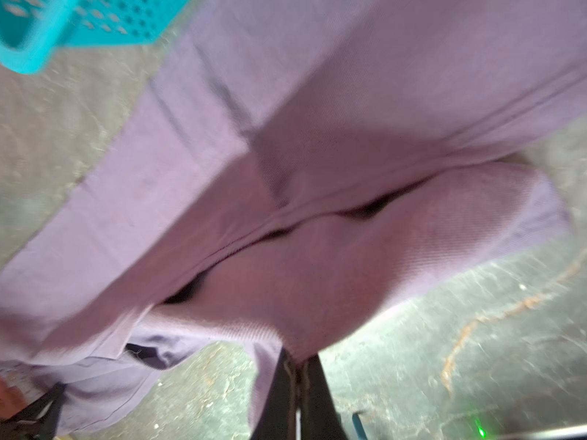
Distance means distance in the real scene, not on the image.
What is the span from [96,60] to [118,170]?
0.110 meters

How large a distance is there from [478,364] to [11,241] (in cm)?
67.5

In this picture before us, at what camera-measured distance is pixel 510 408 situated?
0.225 m

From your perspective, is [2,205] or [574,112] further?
[2,205]

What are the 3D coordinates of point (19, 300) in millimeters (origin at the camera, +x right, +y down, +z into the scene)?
(-496, 136, 454)

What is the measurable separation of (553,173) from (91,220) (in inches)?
18.98

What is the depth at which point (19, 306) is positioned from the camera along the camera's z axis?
1.503ft

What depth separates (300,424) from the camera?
6.6 centimetres

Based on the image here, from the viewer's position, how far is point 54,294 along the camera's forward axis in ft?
1.375

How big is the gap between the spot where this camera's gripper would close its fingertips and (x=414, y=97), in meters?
0.176

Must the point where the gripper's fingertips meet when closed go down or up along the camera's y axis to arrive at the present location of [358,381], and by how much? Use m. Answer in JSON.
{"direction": "down", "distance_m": 0.113}

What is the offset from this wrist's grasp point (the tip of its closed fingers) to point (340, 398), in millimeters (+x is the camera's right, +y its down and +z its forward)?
(53, 139, 188)

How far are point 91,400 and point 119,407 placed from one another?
0.059 meters

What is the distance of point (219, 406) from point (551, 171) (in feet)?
1.442

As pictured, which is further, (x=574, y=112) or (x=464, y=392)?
(x=464, y=392)

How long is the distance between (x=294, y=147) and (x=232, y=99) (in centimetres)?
7.2

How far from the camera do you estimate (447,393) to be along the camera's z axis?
0.240 metres

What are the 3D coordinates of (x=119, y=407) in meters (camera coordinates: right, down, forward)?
(-0.303, 0.305, 0.441)

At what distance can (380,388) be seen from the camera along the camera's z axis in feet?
0.860

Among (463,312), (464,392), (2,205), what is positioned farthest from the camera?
(2,205)

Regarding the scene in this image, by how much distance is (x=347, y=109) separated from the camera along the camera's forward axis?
0.637ft

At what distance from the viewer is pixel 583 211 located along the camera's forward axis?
168 mm

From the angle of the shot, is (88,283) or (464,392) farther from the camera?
(88,283)

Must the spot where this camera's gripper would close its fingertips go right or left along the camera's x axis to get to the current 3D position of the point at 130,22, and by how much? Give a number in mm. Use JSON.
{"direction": "left", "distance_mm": 126}

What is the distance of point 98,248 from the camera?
0.348 meters

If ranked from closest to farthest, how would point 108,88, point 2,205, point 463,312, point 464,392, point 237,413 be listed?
point 463,312 → point 464,392 → point 108,88 → point 237,413 → point 2,205

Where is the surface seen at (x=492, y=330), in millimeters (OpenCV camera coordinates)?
(167, 87, 210)
